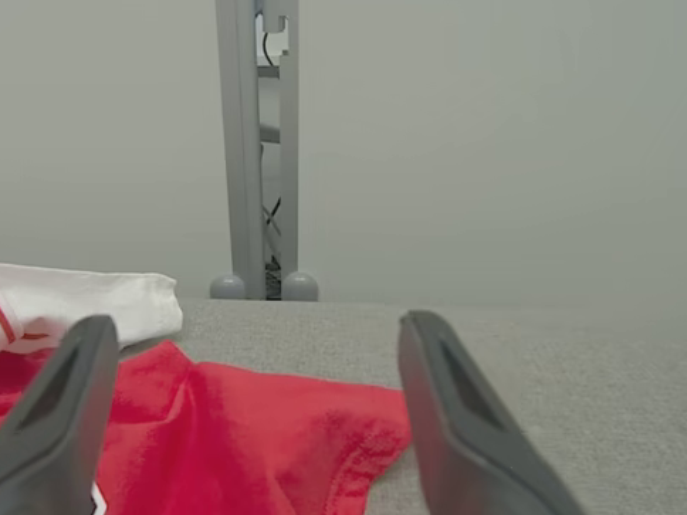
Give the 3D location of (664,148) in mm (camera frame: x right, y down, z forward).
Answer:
(286, -99, 677)

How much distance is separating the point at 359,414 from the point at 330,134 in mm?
441

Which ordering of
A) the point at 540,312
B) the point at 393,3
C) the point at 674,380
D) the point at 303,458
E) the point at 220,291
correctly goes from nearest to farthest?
the point at 303,458 → the point at 674,380 → the point at 540,312 → the point at 393,3 → the point at 220,291

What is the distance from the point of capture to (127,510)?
22.4 centimetres

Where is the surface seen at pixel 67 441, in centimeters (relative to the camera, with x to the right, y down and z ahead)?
(-3.2, 2.1, 7.6)

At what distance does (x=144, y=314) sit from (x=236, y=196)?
34.2 centimetres

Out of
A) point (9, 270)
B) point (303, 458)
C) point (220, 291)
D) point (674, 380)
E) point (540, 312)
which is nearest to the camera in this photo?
point (303, 458)

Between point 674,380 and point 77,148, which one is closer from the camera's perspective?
point 674,380

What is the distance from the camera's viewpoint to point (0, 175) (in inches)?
26.25

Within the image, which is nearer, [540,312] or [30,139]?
[540,312]

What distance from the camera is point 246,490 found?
0.226 meters

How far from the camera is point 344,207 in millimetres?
704

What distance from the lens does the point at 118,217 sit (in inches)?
27.26

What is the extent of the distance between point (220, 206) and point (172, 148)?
0.075m

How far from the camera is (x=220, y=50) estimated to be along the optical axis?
2.079ft

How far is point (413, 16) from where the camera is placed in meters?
0.630

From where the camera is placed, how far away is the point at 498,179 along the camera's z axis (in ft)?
2.268

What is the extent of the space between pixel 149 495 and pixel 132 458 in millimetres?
14

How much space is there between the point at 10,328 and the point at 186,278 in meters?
0.428

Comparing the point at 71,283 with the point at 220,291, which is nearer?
the point at 71,283

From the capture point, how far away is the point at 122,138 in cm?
66.0

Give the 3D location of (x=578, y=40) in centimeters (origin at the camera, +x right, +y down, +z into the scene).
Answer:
(19.9, -18.7, 63.9)

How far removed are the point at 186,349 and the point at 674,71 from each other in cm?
50.8
